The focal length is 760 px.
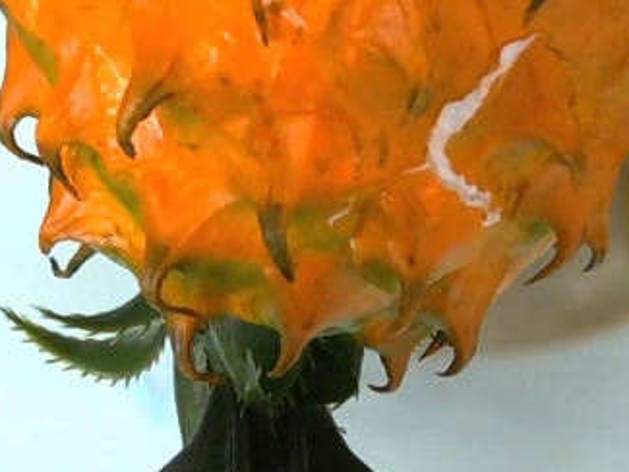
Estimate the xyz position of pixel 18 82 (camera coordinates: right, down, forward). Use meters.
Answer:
(-0.039, -0.020, 0.100)

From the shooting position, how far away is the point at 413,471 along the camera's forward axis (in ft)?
0.785

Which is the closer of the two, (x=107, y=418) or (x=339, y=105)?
(x=339, y=105)

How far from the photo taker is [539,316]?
21.2 centimetres

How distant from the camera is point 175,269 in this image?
95 mm

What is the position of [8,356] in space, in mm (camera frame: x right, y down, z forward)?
(-102, 39, 245)

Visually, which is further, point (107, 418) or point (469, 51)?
point (107, 418)

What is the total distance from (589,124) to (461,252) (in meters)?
0.021

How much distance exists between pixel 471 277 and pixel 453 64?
0.028 metres

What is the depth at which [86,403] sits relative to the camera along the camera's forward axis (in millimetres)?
247

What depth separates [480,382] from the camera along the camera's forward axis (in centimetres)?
22.7

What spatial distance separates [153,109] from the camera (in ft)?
0.293

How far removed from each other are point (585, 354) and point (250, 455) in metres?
0.143

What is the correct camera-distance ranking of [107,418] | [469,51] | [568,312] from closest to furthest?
[469,51]
[568,312]
[107,418]

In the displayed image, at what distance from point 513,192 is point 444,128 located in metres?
0.013

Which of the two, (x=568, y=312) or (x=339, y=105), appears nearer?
(x=339, y=105)

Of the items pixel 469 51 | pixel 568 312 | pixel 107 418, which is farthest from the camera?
pixel 107 418

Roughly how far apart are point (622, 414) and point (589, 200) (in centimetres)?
14.8

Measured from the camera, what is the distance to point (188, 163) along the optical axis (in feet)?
0.296

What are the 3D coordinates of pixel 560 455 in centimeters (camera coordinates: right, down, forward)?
(7.5, 6.7, 23.1)

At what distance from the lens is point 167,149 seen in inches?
3.57

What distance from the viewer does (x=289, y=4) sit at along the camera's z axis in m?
0.082

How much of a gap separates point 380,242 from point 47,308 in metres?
0.176
